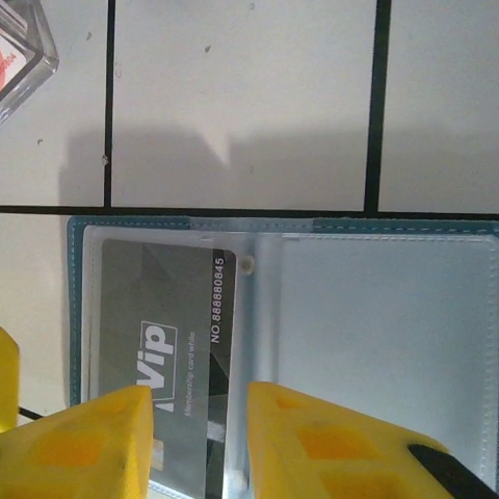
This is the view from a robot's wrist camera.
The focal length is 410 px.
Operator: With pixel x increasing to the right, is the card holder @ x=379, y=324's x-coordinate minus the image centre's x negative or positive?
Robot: Positive.
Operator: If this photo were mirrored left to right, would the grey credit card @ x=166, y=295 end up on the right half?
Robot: Yes.
